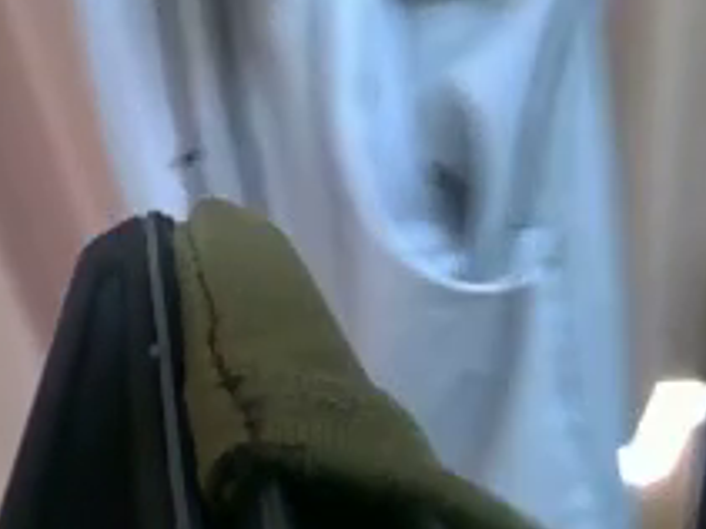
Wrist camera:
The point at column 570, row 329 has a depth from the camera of 43.2cm.
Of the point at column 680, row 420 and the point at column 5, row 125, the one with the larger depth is the point at column 680, row 420.
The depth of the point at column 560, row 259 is 41.2cm.
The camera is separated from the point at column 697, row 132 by 103.0cm.
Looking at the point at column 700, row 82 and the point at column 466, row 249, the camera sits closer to the point at column 466, row 249.
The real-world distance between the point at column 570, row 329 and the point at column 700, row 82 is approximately 62.5cm.
